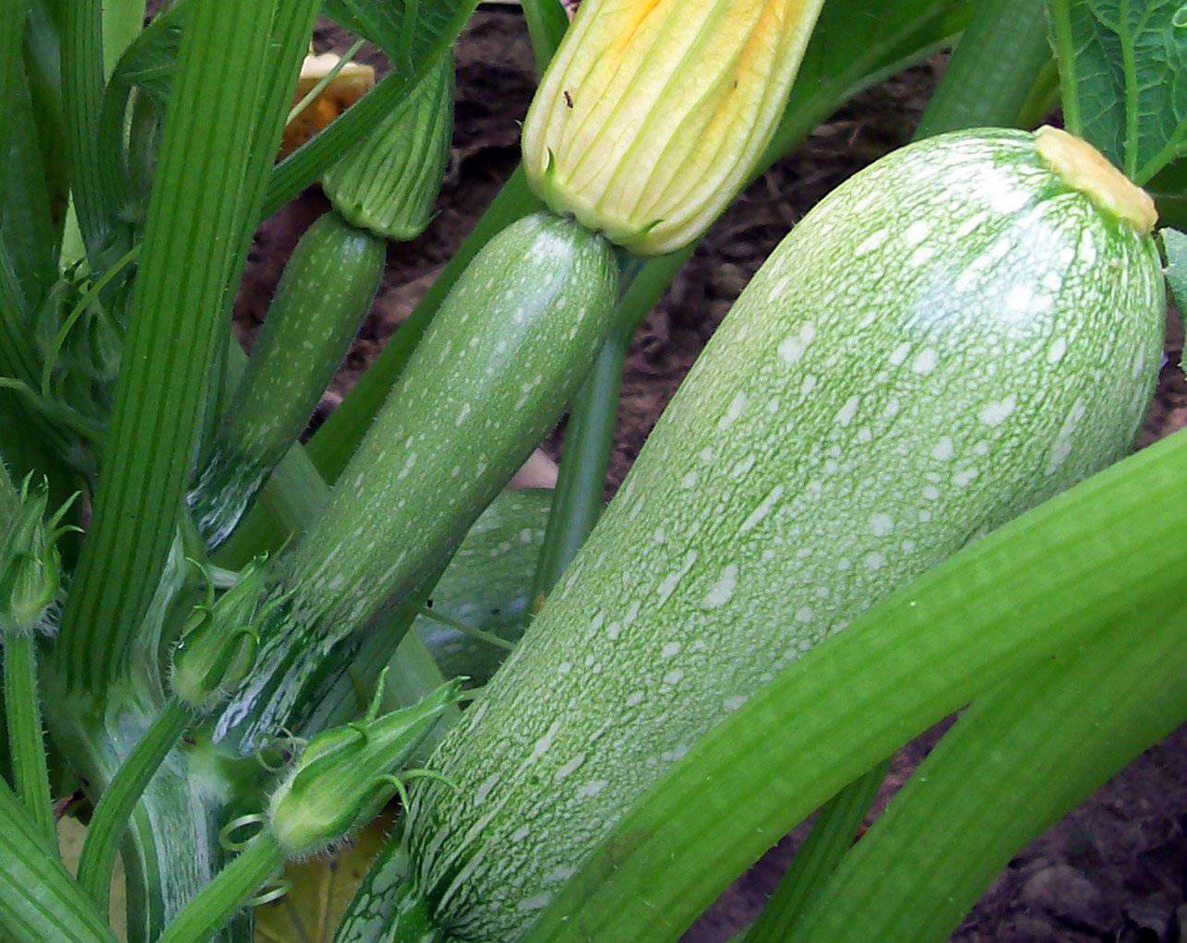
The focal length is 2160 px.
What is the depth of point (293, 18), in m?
0.392
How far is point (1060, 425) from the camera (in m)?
0.410
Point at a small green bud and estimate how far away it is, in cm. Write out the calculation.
Pixel: (352, 775)
Edges: (278, 841), (459, 682)
Size in the image = √((459 - 278)² + (841 - 682)²) = 241 px
Real size ≈ 4.3 cm
Distance from the camera = focal length × real size / size in the image = 2160 × 4.3 / 241 = 38.5 cm
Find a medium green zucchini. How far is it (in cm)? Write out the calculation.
Pixel: (436, 452)
Edges: (240, 740), (589, 232)
Size in the image = √((589 - 240)² + (740 - 232)²) = 616 px
Real size ≈ 13.8 cm
Distance from the camera = focal length × real size / size in the image = 2160 × 13.8 / 616 = 48.4 cm
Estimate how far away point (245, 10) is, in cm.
38.0
